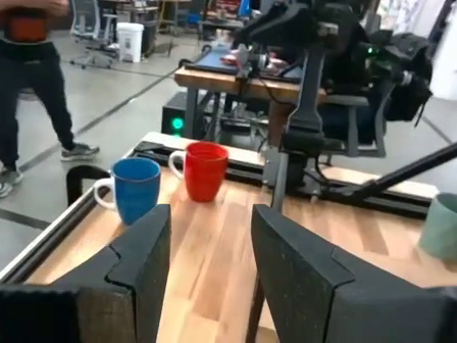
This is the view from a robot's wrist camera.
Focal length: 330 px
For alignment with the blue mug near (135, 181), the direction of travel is left.
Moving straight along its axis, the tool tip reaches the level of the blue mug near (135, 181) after 399mm.
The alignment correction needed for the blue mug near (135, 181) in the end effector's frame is 94mm left and 158mm down.
